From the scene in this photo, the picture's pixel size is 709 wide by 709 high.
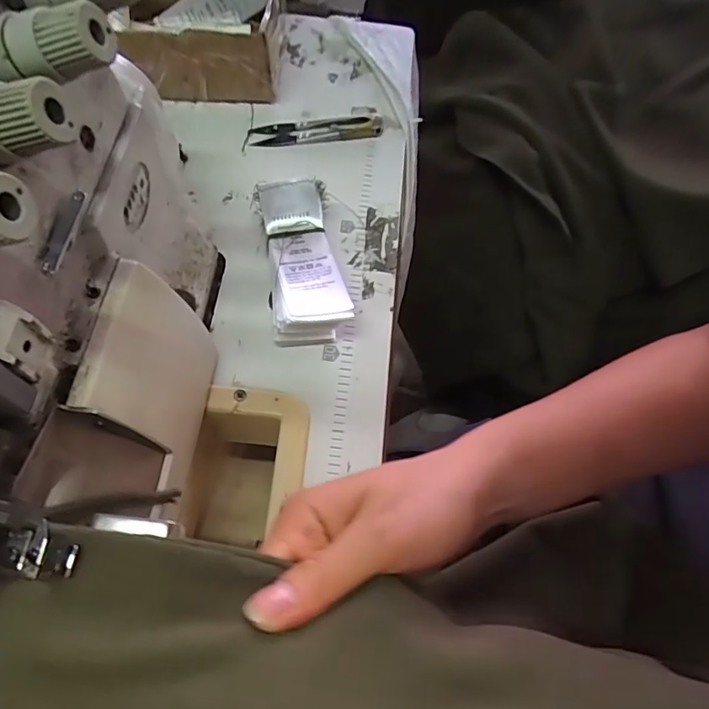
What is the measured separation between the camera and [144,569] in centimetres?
17.3

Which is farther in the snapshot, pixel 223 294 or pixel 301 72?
pixel 301 72

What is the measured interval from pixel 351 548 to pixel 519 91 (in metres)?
0.676

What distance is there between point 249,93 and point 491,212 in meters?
0.353

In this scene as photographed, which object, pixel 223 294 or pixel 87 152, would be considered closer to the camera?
pixel 87 152

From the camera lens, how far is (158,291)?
0.247 m

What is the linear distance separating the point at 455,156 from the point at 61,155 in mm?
562

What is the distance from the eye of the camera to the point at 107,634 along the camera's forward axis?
16.3cm

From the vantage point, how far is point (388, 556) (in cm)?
19.9

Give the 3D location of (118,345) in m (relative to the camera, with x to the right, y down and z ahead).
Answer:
(-0.100, -0.004, 0.220)

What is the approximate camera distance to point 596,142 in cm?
65.8

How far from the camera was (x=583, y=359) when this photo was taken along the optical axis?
676 mm

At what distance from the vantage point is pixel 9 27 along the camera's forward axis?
0.154 metres

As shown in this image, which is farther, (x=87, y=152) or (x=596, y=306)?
(x=596, y=306)

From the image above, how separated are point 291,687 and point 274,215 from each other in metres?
0.257

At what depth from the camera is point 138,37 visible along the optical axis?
0.369 meters

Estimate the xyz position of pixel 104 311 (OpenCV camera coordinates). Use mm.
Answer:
(-106, -18, 221)

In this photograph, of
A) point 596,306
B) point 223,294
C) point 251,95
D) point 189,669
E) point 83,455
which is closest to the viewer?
point 189,669

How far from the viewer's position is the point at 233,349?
327 millimetres

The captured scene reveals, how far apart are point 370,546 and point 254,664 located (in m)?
0.055

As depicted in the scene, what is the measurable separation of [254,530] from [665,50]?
813 mm

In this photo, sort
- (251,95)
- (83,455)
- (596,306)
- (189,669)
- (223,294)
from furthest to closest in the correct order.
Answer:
(596,306) > (251,95) > (223,294) > (83,455) > (189,669)

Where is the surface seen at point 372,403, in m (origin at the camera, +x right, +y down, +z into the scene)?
(0.011, 0.030, 0.314)
